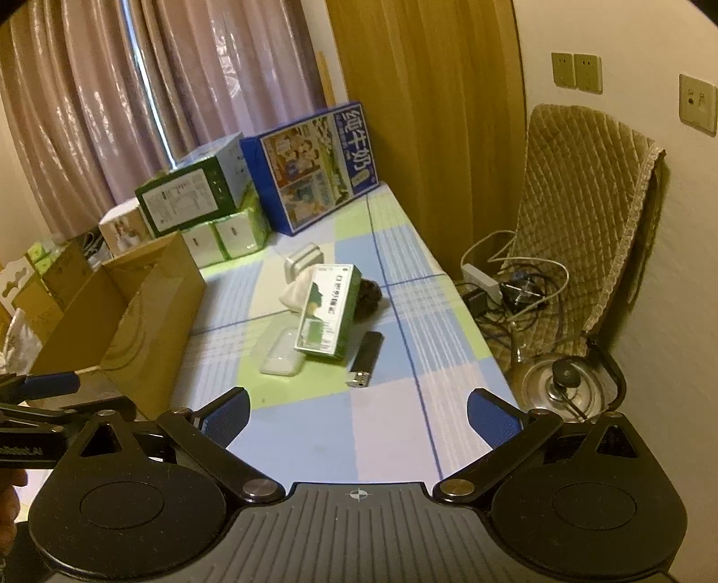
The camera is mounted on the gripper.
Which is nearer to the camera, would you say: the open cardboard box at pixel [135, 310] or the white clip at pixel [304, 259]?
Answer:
The open cardboard box
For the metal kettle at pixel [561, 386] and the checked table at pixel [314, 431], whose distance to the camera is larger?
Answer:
The metal kettle
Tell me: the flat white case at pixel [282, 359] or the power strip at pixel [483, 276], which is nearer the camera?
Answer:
The flat white case
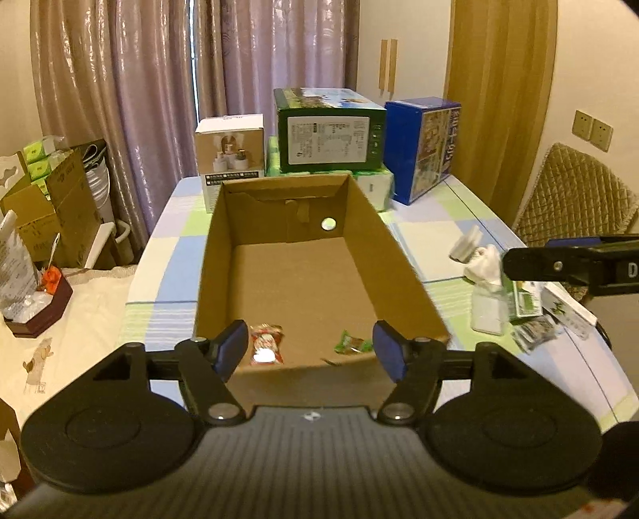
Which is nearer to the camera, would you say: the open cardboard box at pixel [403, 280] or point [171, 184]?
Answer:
The open cardboard box at pixel [403, 280]
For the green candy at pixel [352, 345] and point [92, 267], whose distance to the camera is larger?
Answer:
Point [92, 267]
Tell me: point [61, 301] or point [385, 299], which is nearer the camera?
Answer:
Point [385, 299]
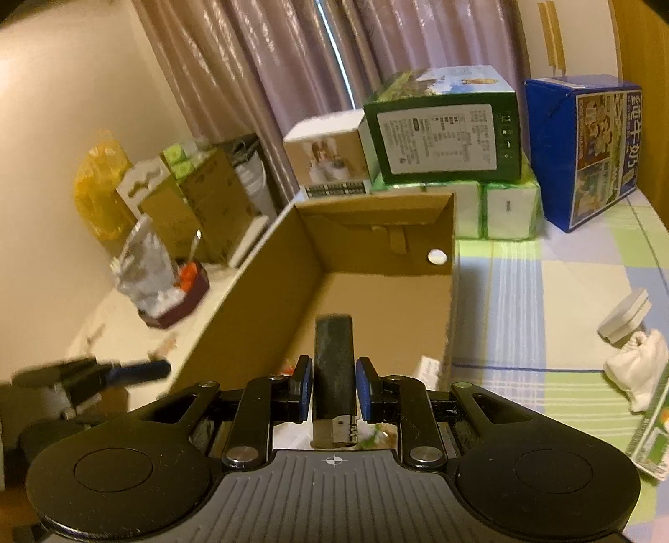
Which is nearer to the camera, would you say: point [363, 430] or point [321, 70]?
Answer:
Point [363, 430]
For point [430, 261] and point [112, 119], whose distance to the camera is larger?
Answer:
Point [112, 119]
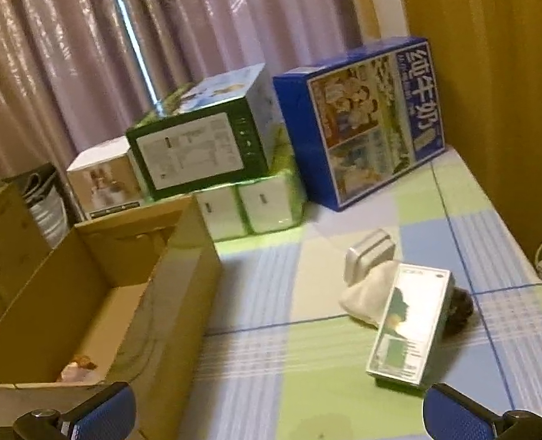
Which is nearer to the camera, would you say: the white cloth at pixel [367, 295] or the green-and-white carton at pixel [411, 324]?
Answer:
The green-and-white carton
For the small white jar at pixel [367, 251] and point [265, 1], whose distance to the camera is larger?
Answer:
Point [265, 1]
